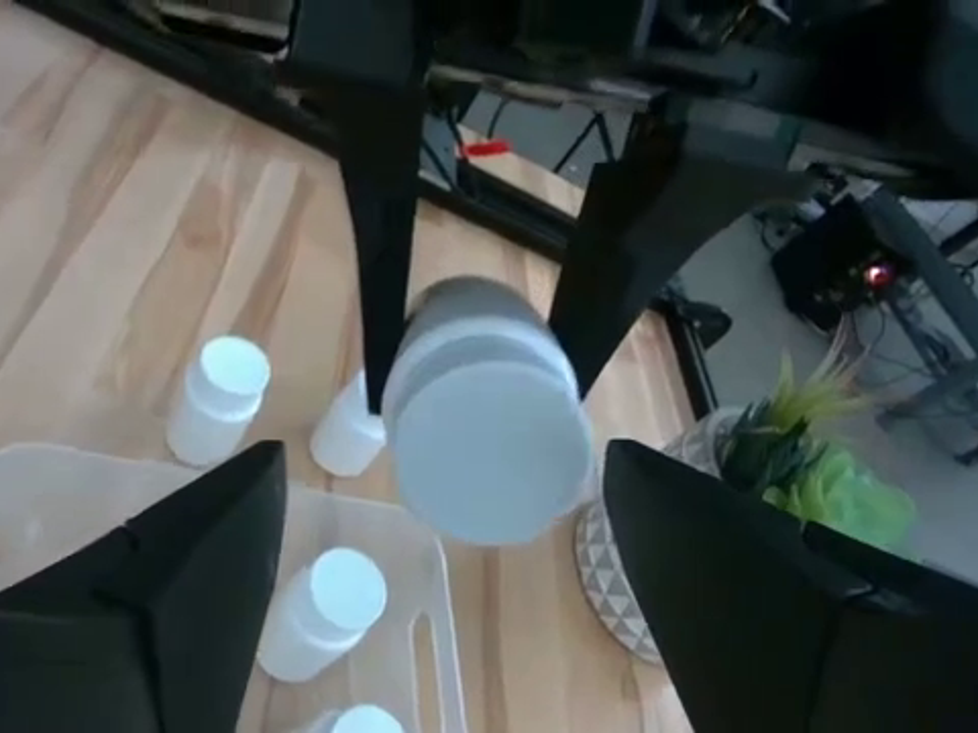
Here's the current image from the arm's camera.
Would moving the gripper 30 cm in its pointing direction leave it still before the bottle at pixel (329, 607)? Answer yes or no.
No
Lateral offset, tool tip to the bottle at pixel (329, 607)? Measure in cm. A rough figure will do.
left by 4
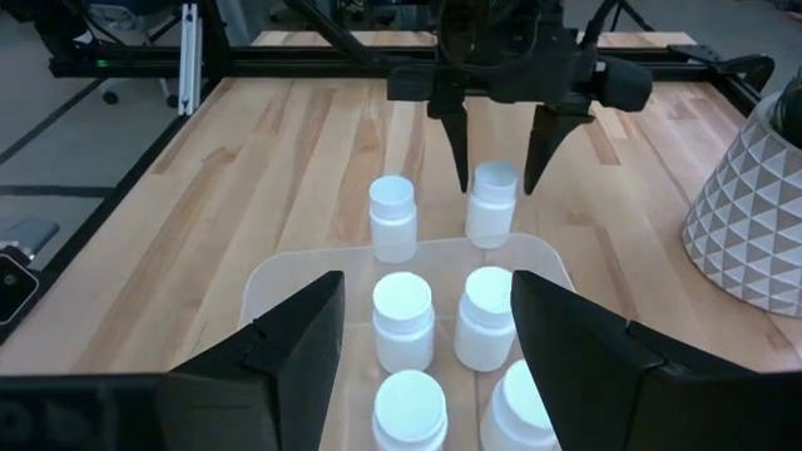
Would moving the gripper 10 cm in its pointing direction leave it still before the small white pill bottle at pixel (494, 192)? Answer yes or no.
Yes
Lateral offset, tool tip to the small white pill bottle at pixel (494, 192)? Measure in cm. A rough figure will do.
right by 7
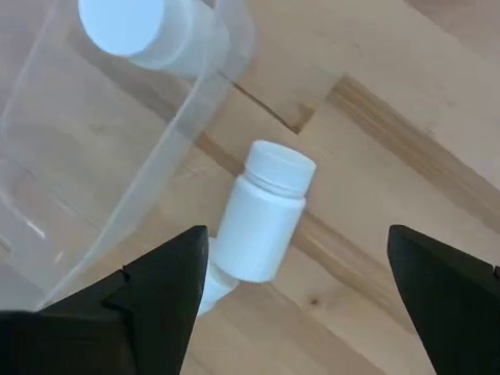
Would moving the gripper 8.3 cm in its pointing direction leave it still before the white cap at pixel (279, 168)? Answer yes or no.
No
